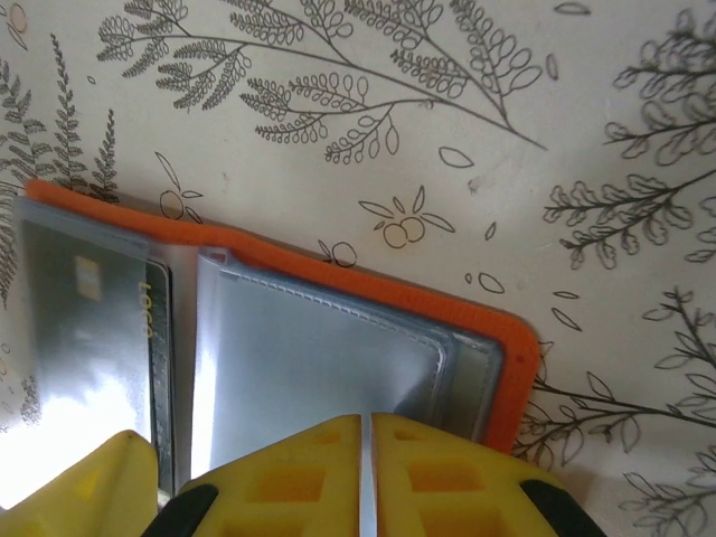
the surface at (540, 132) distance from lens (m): 0.07
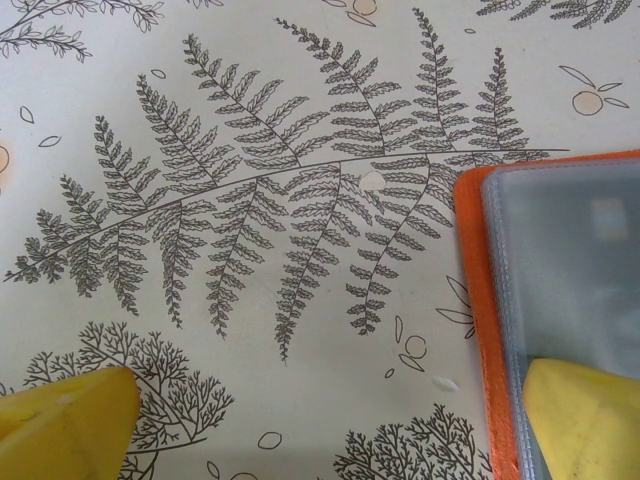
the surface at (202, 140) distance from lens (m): 0.12
